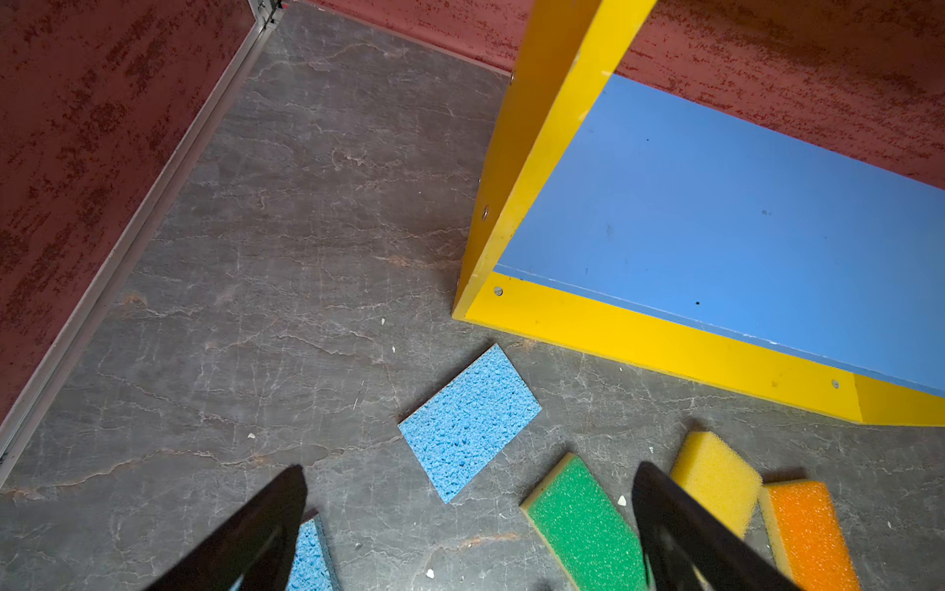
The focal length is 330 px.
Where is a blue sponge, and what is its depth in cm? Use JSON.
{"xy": [457, 432], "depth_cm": 30.8}
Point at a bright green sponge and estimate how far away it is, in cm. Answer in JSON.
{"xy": [572, 513], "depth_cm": 29.8}
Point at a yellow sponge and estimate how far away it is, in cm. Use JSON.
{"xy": [713, 475], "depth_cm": 32.6}
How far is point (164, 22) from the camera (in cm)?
35.1
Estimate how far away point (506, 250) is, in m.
0.224
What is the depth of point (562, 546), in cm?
28.9
